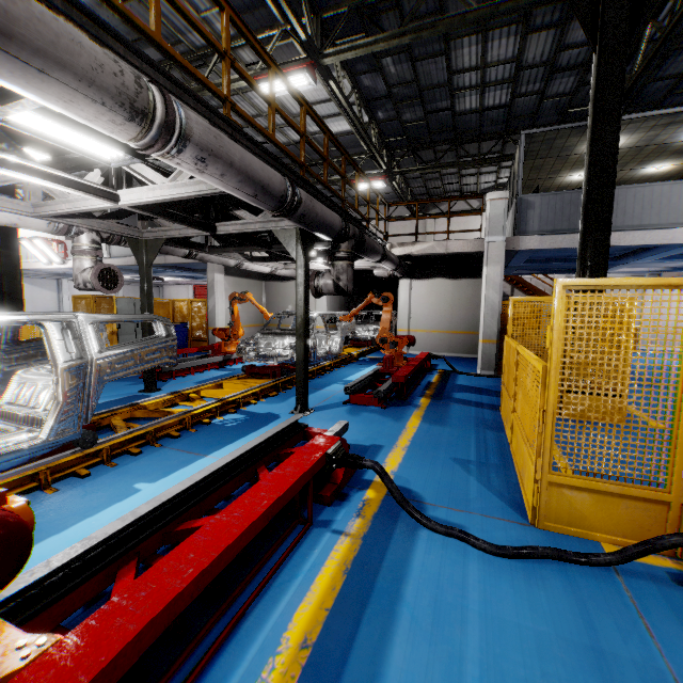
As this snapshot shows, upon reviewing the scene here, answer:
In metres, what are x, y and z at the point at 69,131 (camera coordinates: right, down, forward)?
(-2.99, -2.31, 3.76)

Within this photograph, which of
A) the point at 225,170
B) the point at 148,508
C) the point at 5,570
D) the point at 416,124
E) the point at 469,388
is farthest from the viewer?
the point at 416,124

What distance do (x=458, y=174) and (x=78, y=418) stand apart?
1952 centimetres

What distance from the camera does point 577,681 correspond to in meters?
1.83

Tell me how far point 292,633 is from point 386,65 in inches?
511

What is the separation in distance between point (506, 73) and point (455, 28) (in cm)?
424

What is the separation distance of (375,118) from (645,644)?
15.1m

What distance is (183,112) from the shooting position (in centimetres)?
281

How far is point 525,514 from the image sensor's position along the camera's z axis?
3324 mm

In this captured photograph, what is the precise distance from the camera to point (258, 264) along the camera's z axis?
11508 millimetres

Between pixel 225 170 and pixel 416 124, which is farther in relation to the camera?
pixel 416 124

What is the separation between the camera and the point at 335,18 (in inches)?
337

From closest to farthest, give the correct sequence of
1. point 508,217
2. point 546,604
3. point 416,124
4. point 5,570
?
point 5,570, point 546,604, point 508,217, point 416,124

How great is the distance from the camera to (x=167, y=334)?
4.78 meters

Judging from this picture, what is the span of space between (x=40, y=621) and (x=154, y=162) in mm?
5725

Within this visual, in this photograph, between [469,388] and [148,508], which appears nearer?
[148,508]

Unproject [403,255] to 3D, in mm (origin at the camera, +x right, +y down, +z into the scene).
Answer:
(2139, -2944, 11703)

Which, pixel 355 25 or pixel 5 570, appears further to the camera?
pixel 355 25

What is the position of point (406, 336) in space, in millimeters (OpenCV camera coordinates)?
(1784, -133, 9438)

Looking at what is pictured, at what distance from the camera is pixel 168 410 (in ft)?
19.3

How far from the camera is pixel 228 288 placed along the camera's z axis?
49.8 ft

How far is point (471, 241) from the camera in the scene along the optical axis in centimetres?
1066

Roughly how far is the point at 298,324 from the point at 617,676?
5362 millimetres
